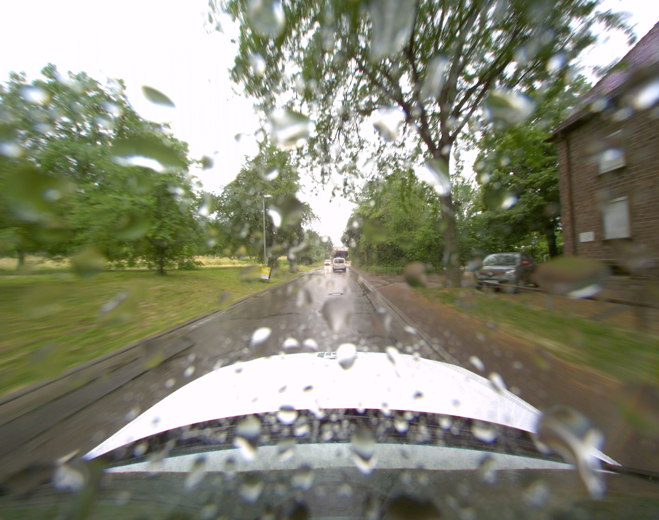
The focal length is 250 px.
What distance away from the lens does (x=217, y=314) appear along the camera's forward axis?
24.9ft

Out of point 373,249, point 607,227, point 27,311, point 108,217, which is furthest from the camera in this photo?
point 373,249

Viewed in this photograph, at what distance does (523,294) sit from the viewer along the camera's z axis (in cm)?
864

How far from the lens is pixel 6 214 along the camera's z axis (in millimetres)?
5672

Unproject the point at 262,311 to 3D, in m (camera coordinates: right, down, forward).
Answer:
(-2.19, 1.59, 7.54)

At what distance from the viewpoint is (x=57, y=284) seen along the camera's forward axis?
7.82 metres

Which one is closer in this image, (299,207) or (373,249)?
(299,207)

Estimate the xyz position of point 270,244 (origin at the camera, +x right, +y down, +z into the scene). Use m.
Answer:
(-6.99, -1.49, 26.96)

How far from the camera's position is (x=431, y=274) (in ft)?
63.1

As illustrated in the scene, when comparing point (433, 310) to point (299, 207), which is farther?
point (299, 207)

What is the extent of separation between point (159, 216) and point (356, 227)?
81.7 feet

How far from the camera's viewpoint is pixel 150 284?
9697mm

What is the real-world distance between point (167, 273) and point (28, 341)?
28.9 ft

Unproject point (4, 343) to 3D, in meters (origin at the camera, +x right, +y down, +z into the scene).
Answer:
(-5.62, 1.44, 4.21)

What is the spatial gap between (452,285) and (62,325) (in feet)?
35.3

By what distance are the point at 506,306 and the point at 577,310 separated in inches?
57.3

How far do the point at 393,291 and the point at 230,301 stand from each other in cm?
683

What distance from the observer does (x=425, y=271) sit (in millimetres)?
20388

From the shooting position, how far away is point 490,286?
947cm

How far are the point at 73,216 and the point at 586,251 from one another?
23.0 metres

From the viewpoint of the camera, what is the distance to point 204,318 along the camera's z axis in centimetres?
726

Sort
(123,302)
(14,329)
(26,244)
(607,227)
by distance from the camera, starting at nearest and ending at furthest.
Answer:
(14,329) < (123,302) < (607,227) < (26,244)

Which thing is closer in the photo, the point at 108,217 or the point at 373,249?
the point at 108,217
